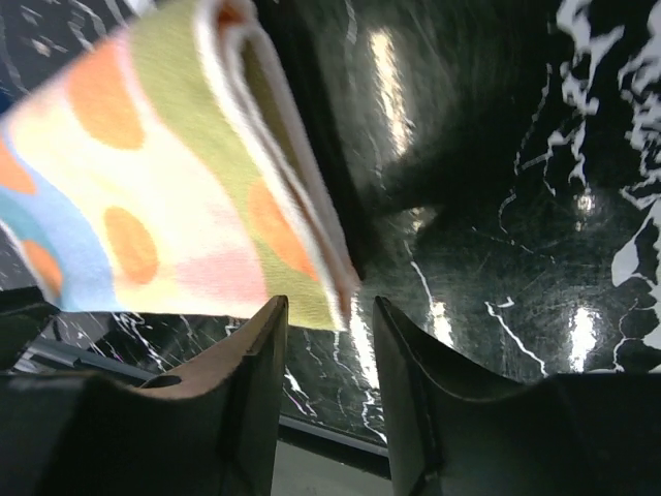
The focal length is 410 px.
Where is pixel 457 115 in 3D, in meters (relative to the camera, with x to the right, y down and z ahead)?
(0.037, -0.041, 0.121)

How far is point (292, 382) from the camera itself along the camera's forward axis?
262 mm

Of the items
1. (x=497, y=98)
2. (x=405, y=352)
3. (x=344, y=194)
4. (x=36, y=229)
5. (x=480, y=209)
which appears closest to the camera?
(x=405, y=352)

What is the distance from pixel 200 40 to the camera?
115mm

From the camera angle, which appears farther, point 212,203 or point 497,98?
point 212,203

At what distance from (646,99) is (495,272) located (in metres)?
0.067

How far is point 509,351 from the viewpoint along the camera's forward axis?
6.39 inches

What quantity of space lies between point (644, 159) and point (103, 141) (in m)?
0.190

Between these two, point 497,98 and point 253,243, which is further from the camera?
point 253,243

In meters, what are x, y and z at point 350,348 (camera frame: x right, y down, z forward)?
(0.008, 0.050, 0.211)

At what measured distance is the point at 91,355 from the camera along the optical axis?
0.450 m

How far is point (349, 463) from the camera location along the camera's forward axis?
11.34 inches

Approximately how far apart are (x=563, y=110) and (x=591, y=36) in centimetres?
1.8

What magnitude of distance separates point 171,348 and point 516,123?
304 millimetres

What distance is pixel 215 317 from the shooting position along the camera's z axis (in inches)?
10.33

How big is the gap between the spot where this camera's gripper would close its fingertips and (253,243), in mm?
42

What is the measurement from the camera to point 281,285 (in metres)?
0.171

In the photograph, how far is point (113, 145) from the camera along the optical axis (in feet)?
0.549

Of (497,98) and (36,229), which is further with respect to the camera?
(36,229)

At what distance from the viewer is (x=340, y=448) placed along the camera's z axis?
290 millimetres

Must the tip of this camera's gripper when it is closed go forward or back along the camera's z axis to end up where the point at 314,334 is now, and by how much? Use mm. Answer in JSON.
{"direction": "forward", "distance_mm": 70}

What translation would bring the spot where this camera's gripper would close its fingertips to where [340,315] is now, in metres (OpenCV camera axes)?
(0.004, 0.006, 0.015)

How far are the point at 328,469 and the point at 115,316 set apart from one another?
21.9 cm

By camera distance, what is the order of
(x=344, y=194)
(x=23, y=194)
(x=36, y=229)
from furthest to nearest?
(x=36, y=229), (x=23, y=194), (x=344, y=194)

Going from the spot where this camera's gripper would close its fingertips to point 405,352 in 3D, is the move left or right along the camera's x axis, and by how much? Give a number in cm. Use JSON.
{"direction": "right", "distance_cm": 1.8}

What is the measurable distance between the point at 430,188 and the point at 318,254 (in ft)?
0.152

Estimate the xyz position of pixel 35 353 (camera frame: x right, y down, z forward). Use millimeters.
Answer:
(-413, 140, 553)
